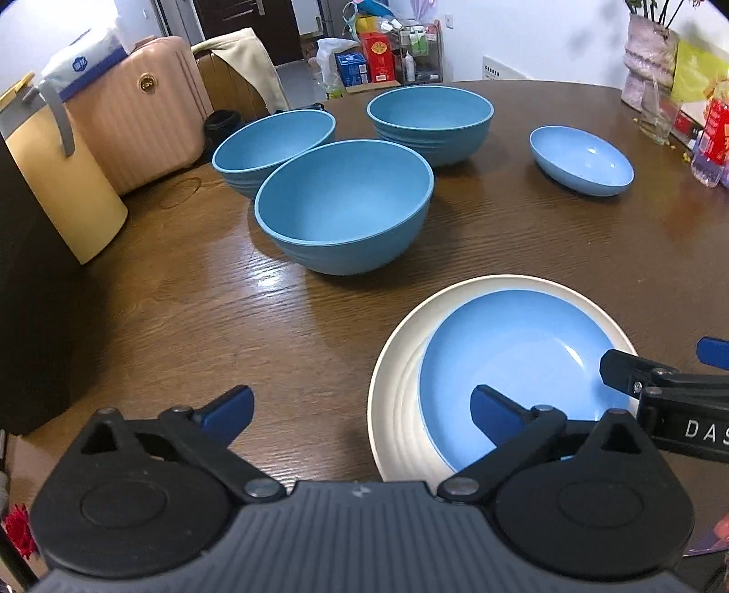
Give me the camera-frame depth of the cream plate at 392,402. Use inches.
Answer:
8.6in
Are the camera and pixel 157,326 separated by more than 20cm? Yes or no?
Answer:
yes
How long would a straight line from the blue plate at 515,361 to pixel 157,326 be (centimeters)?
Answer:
33.4cm
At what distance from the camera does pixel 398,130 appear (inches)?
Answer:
12.9in
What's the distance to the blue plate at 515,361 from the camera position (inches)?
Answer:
8.8in
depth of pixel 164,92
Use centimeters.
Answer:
37.9cm
